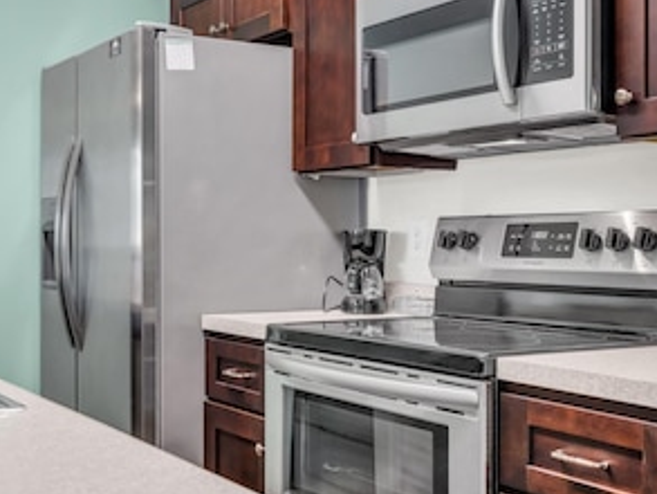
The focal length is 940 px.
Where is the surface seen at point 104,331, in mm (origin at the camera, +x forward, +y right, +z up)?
(2907, -706, -265)

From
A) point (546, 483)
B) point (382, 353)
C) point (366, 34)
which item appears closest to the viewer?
point (546, 483)

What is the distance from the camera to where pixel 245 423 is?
266 centimetres

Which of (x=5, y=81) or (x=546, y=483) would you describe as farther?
(x=5, y=81)

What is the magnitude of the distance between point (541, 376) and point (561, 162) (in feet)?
2.99

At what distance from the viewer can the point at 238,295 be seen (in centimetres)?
289

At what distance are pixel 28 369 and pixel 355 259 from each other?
4.28 feet

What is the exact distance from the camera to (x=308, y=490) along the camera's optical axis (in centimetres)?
243

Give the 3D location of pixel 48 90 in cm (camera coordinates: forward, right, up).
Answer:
(333, -102, 57)

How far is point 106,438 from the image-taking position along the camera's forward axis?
0.99 meters

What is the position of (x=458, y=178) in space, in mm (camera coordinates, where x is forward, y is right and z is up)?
(2896, 382, 206)

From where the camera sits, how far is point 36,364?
3.39 m

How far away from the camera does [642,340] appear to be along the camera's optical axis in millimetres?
2210

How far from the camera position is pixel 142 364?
2718 millimetres

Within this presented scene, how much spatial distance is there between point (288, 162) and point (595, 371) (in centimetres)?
147

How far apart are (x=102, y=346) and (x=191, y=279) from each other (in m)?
0.40

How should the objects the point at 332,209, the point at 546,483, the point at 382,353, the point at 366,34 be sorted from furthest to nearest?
the point at 332,209 → the point at 366,34 → the point at 382,353 → the point at 546,483

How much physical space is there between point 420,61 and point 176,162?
0.77 metres

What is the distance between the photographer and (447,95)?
2411 mm

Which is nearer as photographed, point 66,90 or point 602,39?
point 602,39

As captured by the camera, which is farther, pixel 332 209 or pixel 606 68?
pixel 332 209

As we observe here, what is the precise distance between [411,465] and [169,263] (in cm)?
100

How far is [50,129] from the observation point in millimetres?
3298
